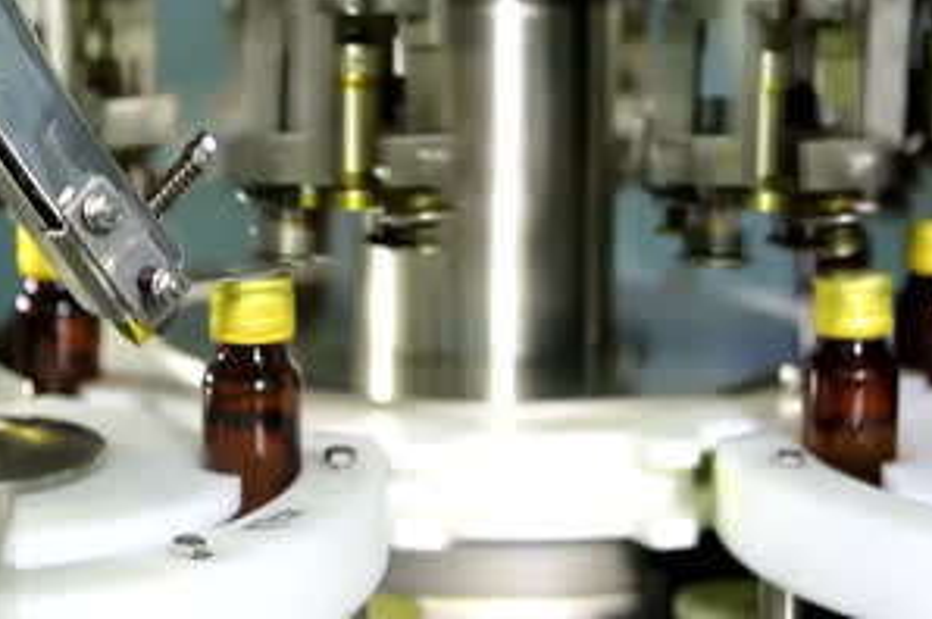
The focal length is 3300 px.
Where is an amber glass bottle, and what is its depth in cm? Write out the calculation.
Location: (254, 389)
Edge pixels: (251, 279), (254, 508)
Size in the image = √((254 - 251)² + (508 - 279)²) = 229 px
Real size ≈ 7.3 cm
Distance = focal length × real size / size in the image = 3300 × 7.3 / 229 = 105.2 cm
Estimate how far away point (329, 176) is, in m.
1.158
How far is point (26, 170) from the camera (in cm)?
88.6
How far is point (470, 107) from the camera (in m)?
1.213
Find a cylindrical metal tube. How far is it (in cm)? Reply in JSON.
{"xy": [530, 170], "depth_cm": 122.2}
